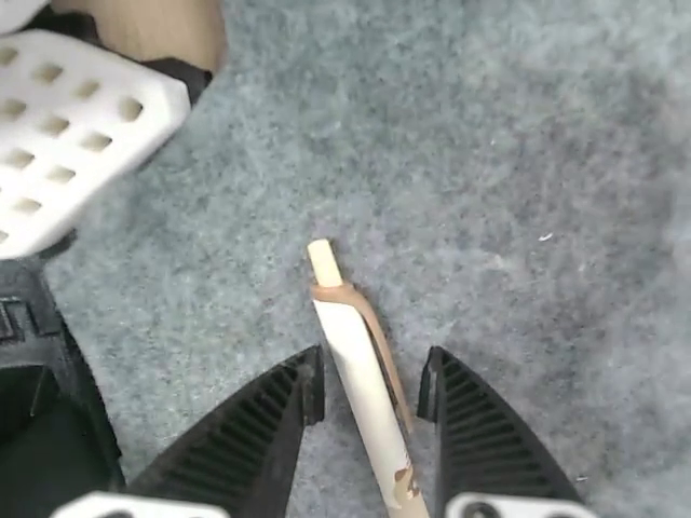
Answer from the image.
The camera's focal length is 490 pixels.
Query: The pen seen at (343, 317) is how far from the spot at (411, 228) in centimetres? Reply in plain English.
Result: Roughly 2.9 centimetres in a straight line.
Query: The pen seen at (343, 317) or the spot at (652, 475), farther from camera? Reply in plain English.
Result: Farther: the spot at (652, 475)
Query: What's the distance between the spot at (652, 475) and the spot at (652, 282) in centimetres? Reply in plain English.
Result: About 6.6 centimetres.
